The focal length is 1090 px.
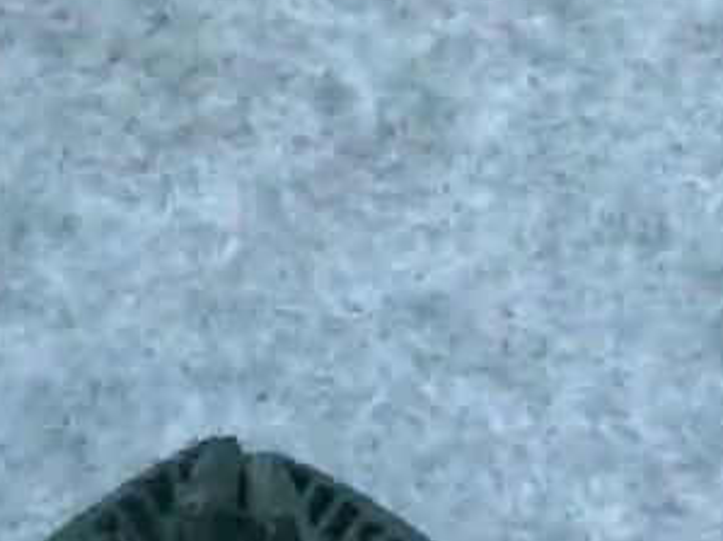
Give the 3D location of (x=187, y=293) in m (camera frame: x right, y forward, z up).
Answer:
(-0.026, 0.166, -0.003)

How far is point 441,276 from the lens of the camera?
16.1 cm

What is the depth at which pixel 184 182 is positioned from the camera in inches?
6.64

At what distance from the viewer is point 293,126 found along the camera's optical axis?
168mm

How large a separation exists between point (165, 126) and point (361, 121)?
3.1 centimetres

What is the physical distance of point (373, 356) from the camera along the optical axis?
0.161m

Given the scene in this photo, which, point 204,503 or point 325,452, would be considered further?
point 325,452

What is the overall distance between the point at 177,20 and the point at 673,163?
0.079 meters

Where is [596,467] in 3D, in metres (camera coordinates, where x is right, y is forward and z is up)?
(0.034, 0.155, -0.028)

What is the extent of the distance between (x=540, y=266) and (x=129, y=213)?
63mm

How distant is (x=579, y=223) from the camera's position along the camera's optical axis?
16.0 cm

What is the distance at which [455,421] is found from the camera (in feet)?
0.519

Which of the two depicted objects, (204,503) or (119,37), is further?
(119,37)

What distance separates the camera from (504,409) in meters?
0.158

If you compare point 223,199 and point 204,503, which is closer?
point 204,503

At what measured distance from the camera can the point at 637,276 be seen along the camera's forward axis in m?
0.158

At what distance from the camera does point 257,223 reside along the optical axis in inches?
6.54

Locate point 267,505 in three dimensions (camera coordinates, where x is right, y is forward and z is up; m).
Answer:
(-0.010, 0.115, -0.025)

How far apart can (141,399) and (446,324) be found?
4.7 centimetres
